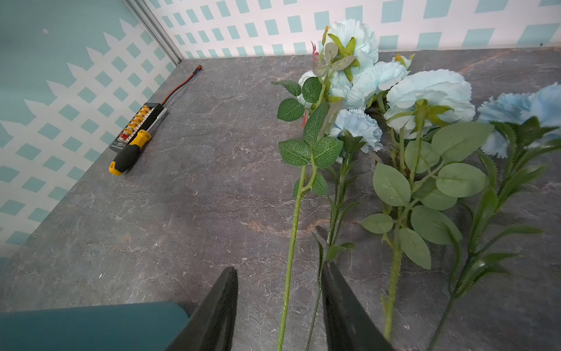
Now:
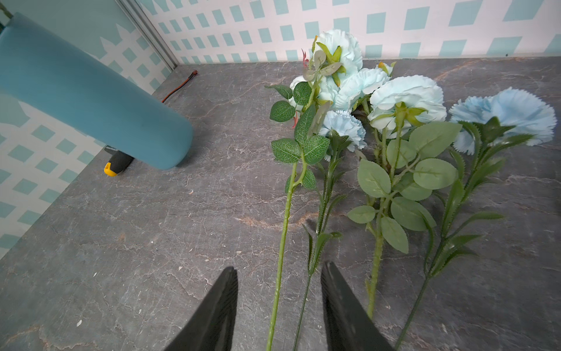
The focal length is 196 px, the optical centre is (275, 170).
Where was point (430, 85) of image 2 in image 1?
[457, 80]
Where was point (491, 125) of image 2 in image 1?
[528, 126]
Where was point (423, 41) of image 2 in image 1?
[445, 31]
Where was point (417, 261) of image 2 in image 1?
[440, 276]
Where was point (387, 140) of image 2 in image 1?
[406, 141]
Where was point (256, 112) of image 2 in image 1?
[263, 109]
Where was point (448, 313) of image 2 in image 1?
[476, 338]
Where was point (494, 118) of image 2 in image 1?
[533, 119]
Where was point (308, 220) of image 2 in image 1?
[317, 227]
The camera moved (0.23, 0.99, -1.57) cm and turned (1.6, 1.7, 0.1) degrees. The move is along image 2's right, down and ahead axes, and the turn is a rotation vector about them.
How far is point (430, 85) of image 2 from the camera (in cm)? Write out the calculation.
Same point in image 1: (457, 80)
Lens distortion: small, but non-square pixels can throw off triangulation
Estimated depth ≈ 21.3 cm
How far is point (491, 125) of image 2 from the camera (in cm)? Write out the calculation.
Same point in image 1: (528, 126)
Lens distortion: small
Corrected for the turn = (528, 126) rotated by (-1.6, -1.7, -0.1) degrees = (512, 133)
Disparity in x = 512 - 491 = 21 px
Pixels from centre = 512 - 275 = 237 px
Depth = (focal length · move right - pixels from centre · move ahead) / disparity = (196 · 0.23 - 237 · (-1.57)) / 21 = (45.08 - (-372.09)) / 21 = 417.17 / 21 = 19.9 cm
